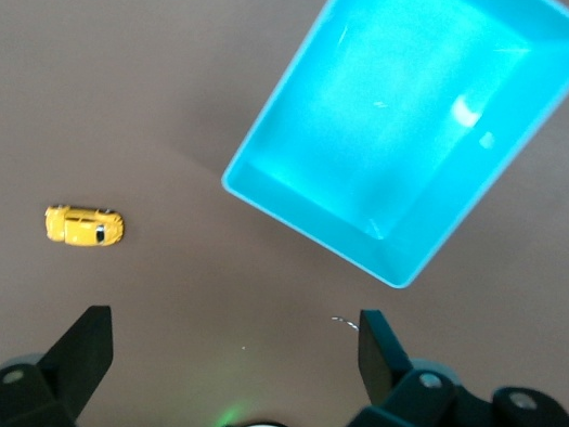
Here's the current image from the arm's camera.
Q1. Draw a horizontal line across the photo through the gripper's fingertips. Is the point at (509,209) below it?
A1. No.

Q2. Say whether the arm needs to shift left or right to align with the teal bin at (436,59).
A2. From what I can see, right.

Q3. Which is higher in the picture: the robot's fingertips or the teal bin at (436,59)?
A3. The teal bin at (436,59) is higher in the picture.

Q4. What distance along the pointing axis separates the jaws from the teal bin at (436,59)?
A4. 34.9 cm or so.

